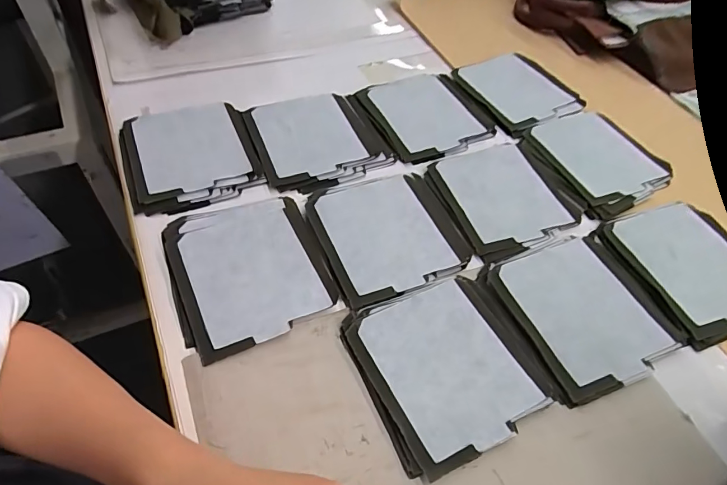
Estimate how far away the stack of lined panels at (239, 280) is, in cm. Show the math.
Edges: (176, 298), (316, 239)
True size ≈ 14.1 cm
Apparent size = √((316 - 176)² + (298 - 239)²) = 152 px
Focal length ≈ 430 px
Distance from the camera = focal length × true size / apparent size = 430 × 14.1 / 152 = 39.9 cm
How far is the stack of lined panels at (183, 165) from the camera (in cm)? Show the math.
Edges: (125, 177), (255, 148)
True size ≈ 14.6 cm
Apparent size = √((255 - 125)² + (177 - 148)²) = 133 px
Distance from the camera = focal length × true size / apparent size = 430 × 14.6 / 133 = 47.2 cm
